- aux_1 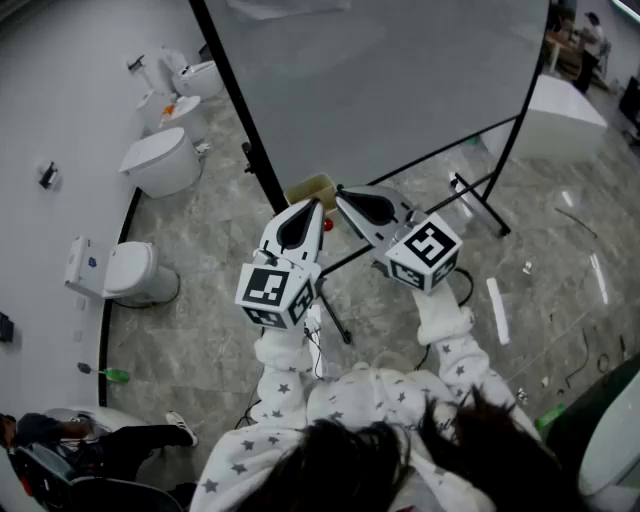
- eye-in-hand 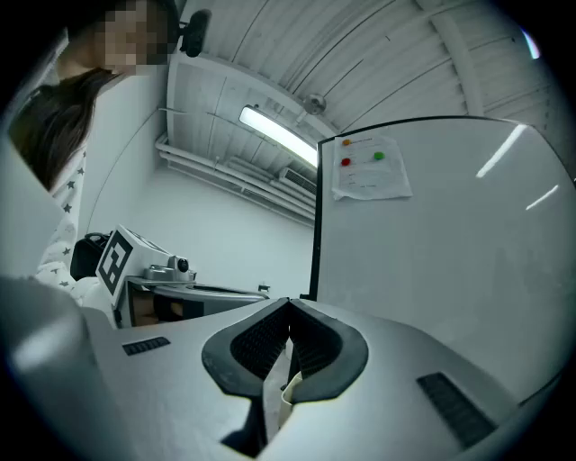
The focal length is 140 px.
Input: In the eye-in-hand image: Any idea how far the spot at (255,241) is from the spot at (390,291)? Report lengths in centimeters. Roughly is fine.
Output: I get 209 cm.
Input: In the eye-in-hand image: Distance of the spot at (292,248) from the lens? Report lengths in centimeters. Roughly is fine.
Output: Looks like 250 cm.
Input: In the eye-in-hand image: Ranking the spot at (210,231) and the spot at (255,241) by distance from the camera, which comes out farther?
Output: I'd go with the spot at (255,241).
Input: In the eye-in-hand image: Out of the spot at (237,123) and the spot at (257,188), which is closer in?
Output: The spot at (237,123) is nearer the lens.
